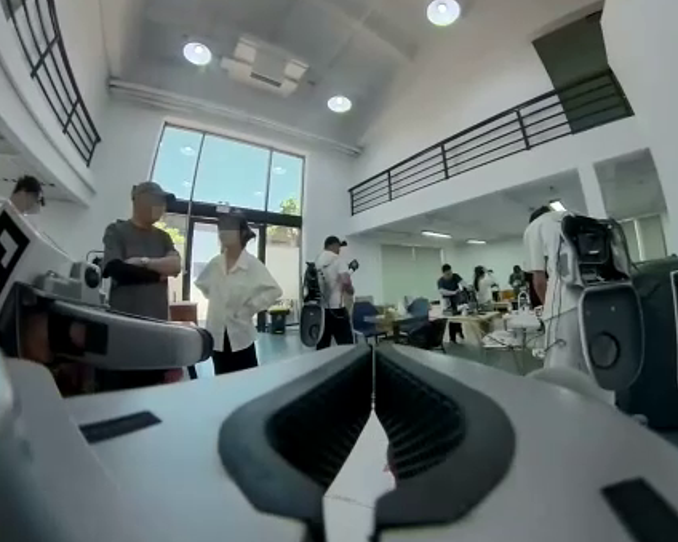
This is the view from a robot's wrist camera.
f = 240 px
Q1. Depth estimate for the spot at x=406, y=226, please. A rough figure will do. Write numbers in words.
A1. Four hundred eighty-two centimetres.

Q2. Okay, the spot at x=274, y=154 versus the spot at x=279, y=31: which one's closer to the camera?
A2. The spot at x=279, y=31.

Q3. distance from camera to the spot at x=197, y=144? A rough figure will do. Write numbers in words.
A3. Four hundred forty-three centimetres.

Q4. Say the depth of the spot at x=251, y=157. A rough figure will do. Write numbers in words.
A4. Five hundred centimetres.

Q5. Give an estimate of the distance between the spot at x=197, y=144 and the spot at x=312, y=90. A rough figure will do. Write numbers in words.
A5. Two hundred eighty-one centimetres.

